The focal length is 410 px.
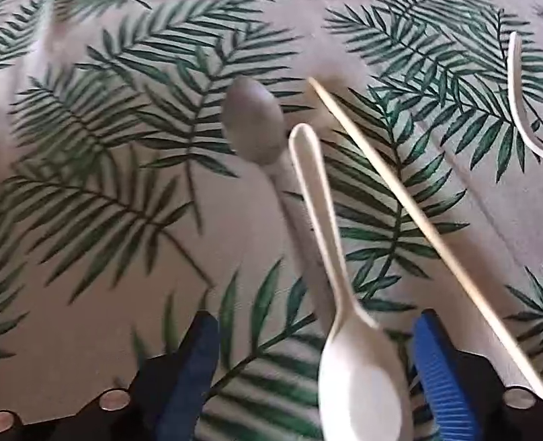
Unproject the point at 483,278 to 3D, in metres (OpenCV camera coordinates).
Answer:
(0.090, 0.025, 0.159)

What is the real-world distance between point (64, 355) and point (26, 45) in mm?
230

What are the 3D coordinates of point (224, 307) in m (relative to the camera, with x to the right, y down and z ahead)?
(-0.018, 0.033, 0.155)

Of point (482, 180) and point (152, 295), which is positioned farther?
point (482, 180)

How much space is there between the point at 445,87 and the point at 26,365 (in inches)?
10.12

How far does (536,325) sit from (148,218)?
175 millimetres

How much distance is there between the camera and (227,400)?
0.449 ft

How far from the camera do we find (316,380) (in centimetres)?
14.0

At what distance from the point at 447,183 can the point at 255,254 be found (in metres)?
0.096

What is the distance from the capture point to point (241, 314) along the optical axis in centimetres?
15.3

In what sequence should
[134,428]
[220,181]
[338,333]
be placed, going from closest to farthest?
[134,428]
[338,333]
[220,181]

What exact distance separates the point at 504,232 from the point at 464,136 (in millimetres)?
59

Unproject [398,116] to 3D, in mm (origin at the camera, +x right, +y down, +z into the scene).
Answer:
(66, -55, 205)

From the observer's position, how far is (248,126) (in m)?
0.188

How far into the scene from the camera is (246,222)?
17.3cm

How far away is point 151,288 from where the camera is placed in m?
0.159

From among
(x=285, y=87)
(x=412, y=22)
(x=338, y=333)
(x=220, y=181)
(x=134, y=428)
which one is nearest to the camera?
(x=134, y=428)

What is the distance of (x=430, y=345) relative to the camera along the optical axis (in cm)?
9.9

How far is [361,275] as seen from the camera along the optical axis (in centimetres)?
16.1

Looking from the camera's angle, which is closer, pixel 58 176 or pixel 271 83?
pixel 58 176

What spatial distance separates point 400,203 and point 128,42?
7.73 inches

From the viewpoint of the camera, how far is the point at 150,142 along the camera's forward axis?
0.196 metres
